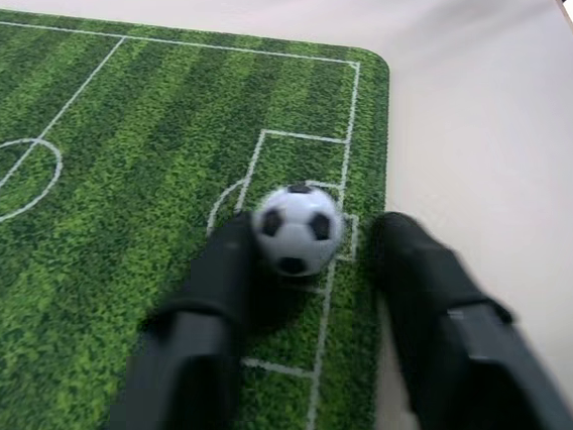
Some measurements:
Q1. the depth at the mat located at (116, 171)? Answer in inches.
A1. About 4.9 inches.

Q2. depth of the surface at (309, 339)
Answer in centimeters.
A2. About 8.4 centimeters.

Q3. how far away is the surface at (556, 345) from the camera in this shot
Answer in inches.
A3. About 3.6 inches.

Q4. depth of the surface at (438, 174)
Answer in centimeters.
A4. About 12.4 centimeters.

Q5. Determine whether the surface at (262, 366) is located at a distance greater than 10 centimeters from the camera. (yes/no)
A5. No.

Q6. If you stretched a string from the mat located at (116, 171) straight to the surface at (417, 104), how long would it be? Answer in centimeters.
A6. About 10.7 centimeters.

